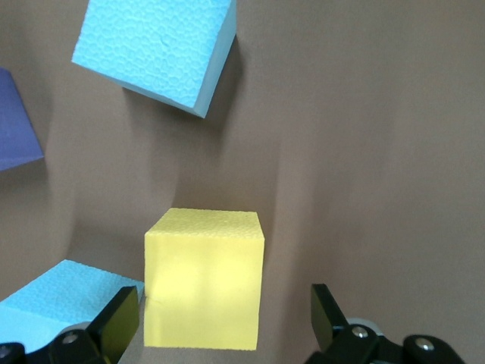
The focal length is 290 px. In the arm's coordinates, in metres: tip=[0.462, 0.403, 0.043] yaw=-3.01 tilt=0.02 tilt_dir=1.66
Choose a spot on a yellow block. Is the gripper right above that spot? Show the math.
Yellow block: at (203, 277)
Going straight down, the gripper lands at: (225, 290)
Offset right in the picture ≈ -0.009 m
Offset up in the picture ≈ 0.016 m
Picture right, in the arm's axes = (cos(yaw), sin(yaw)) = (cos(-3.01), sin(-3.01)) = (-0.991, -0.131)
Picture up, in the arm's axes = (-sin(yaw), cos(yaw)) = (0.131, -0.991)
Move = offset right × picture right + offset up × picture up = -0.009 × (-0.991, -0.131) + 0.016 × (0.131, -0.991) = (0.011, -0.015) m
Target = tip + move = (0.462, 0.403) + (0.011, -0.015) = (0.473, 0.388) m
Distance to move = √(0.011² + (-0.015)²) = 0.019 m
Lined up (within 0.02 m)? 0.019 < 0.02, so yes
